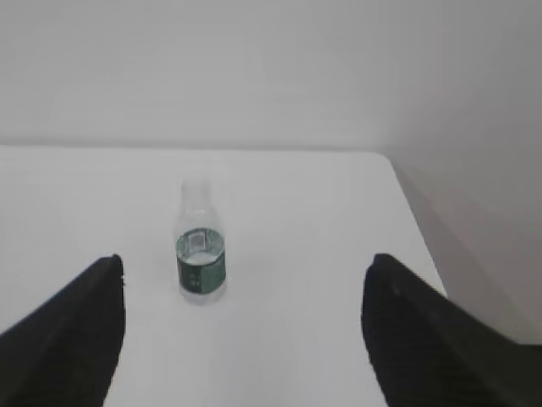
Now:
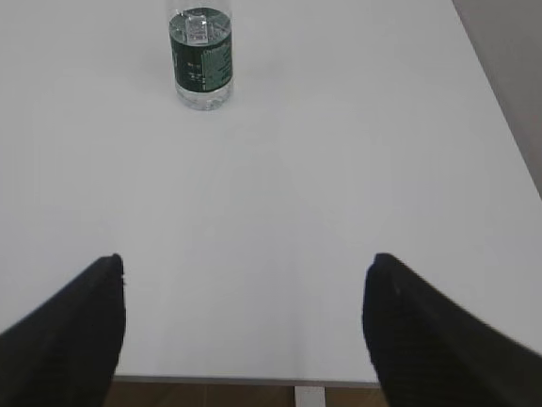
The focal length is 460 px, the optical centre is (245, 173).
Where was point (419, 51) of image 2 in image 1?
[379, 243]
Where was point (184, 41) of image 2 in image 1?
[188, 259]
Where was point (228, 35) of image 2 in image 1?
[222, 252]
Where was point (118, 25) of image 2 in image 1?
[132, 229]
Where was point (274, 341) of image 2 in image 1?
out of view
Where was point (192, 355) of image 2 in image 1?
out of view
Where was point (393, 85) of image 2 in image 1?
[360, 277]
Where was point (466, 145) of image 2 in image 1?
hidden
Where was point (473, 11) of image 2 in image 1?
[429, 190]
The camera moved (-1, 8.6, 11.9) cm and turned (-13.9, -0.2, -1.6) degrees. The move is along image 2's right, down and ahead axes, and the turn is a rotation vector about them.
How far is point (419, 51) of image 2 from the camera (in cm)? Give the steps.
In image 1: (379, 243)
Lens distortion: small
Without the rotation = (379, 243) rotated by (13.9, 0.2, 1.6) degrees = (379, 134)
Disparity in y = 134 - 51 = 83 px
Pixels from centre = 134 - 173 = -39 px
Depth = (focal length * move down - pixels from centre * move ahead) / disparity = (460 * 8.6 - (-39) * 11.9) / 83 = (3956 - (-464.1)) / 83 = 4420.1 / 83 = 53.3 cm
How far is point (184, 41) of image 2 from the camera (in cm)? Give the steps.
In image 1: (188, 259)
Lens distortion: small
Without the rotation = (188, 259) rotated by (13.9, 0.2, 1.6) degrees = (190, 145)
Disparity in y = 145 - 41 = 104 px
Pixels from centre = 145 - 173 = -28 px
Depth = (focal length * move down - pixels from centre * move ahead) / disparity = (460 * 8.6 - (-28) * 11.9) / 104 = (3956 - (-333.2)) / 104 = 4289.2 / 104 = 41.2 cm
